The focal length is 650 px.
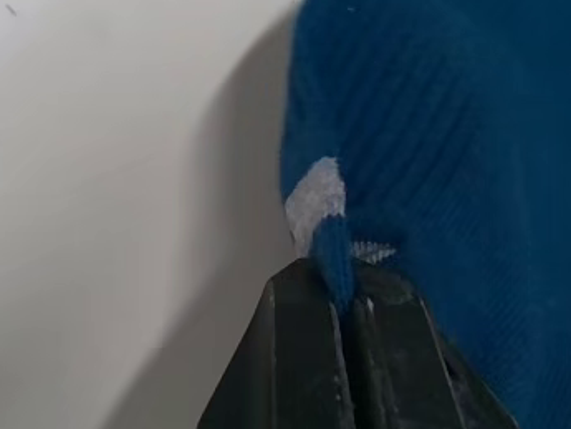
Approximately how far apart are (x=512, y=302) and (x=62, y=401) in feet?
0.246

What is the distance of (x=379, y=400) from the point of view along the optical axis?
65 mm

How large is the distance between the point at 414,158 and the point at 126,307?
2.14 inches

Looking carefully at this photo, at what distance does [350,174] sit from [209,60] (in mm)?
56

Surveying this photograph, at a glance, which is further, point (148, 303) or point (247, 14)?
point (247, 14)

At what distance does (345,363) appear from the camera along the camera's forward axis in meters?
0.068

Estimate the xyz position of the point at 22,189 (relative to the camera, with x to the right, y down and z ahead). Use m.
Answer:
(-0.046, -0.004, 0.114)

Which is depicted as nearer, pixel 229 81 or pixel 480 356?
pixel 480 356

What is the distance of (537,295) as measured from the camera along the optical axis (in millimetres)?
116

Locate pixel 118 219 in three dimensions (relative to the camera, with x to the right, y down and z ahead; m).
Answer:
(-0.030, 0.001, 0.118)

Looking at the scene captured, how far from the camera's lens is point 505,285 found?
11.1 centimetres

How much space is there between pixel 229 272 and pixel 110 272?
0.84 inches

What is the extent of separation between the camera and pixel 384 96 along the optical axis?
4.14 inches

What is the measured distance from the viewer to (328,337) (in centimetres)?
7.0

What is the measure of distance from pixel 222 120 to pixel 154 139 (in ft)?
0.051

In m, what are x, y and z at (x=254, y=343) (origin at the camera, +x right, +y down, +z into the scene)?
(-0.003, 0.014, 0.070)

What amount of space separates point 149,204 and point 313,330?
60mm

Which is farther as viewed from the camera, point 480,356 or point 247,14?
point 247,14

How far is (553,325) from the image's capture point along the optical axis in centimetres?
11.7

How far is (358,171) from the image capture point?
101 mm

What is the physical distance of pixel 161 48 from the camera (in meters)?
0.138
